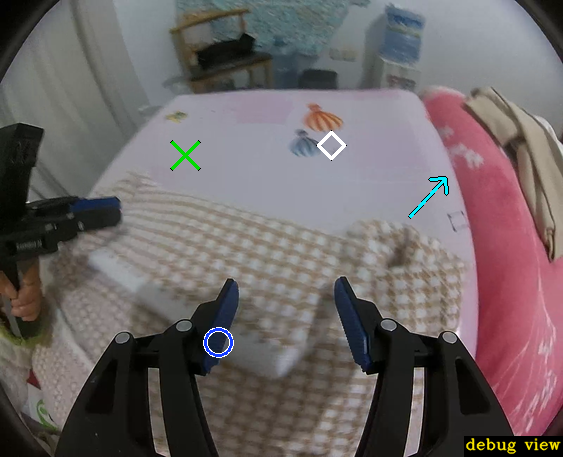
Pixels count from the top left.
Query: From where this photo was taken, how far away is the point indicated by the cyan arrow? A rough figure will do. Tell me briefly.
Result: About 8 inches.
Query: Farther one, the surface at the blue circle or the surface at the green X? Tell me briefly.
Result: The surface at the green X is the farther one.
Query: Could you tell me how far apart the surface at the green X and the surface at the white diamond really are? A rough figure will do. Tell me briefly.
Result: Best guess: 8 inches.
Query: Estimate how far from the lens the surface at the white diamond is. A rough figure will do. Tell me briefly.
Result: Close to 10 inches.
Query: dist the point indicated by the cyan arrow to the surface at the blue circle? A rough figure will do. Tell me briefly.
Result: 11 inches
